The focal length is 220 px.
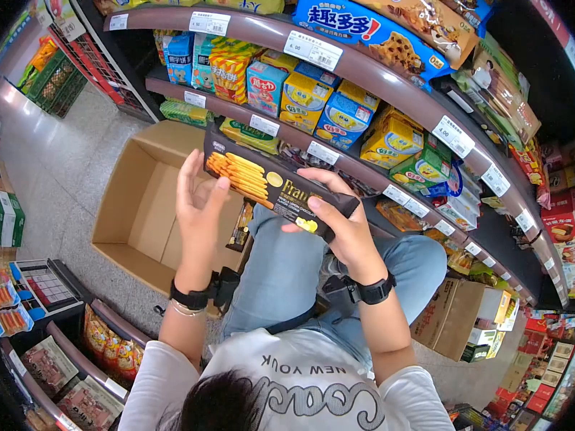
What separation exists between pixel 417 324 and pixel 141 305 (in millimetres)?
1280

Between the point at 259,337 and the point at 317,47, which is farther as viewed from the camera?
the point at 259,337

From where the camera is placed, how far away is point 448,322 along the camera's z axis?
25.00 inches

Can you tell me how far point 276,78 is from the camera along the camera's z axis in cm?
39.2

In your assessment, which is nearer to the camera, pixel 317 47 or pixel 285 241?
pixel 317 47

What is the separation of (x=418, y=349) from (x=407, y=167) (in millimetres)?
1018

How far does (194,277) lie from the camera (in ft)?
0.864

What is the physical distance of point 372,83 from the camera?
25.2 cm

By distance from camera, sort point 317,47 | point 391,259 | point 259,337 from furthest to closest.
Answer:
point 391,259 > point 259,337 > point 317,47

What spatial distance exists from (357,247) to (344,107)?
0.923 ft

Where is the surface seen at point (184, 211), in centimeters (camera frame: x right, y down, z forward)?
(-12.8, -0.4, 25.4)

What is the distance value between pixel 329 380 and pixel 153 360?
253 millimetres

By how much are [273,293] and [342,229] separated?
0.245 m

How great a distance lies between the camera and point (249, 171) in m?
0.257

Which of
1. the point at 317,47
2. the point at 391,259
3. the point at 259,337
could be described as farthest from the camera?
the point at 391,259

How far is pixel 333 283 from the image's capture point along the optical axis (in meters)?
0.295

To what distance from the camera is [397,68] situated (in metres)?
0.224

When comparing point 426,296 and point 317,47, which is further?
point 426,296

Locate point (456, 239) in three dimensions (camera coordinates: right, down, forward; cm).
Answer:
(56.2, 7.9, 57.8)

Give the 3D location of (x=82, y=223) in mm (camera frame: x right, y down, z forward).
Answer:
(-1053, 39, 772)

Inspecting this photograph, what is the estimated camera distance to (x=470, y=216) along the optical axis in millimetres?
510

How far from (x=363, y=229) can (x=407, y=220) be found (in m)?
0.553

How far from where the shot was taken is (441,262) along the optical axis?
437 millimetres
